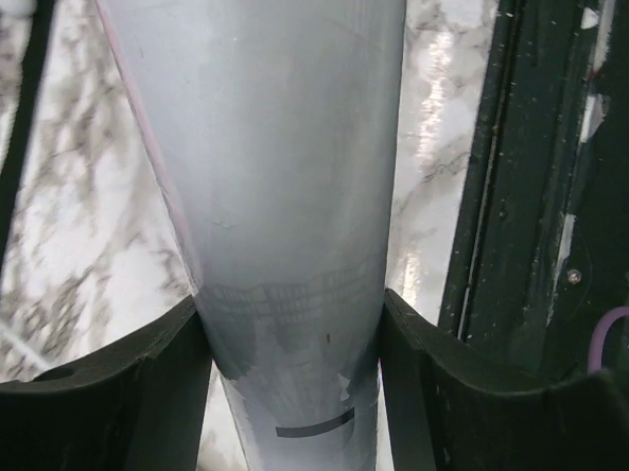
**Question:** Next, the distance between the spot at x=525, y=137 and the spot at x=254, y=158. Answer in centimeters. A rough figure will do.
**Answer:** 32 centimeters

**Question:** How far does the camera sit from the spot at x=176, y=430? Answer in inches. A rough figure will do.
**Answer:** 4 inches

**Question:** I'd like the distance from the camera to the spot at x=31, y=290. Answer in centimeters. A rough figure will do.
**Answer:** 33 centimeters

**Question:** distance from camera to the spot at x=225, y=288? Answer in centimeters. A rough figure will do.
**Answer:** 10 centimeters

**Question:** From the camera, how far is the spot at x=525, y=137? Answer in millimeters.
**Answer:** 333 millimeters

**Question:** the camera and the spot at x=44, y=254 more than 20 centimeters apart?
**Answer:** yep

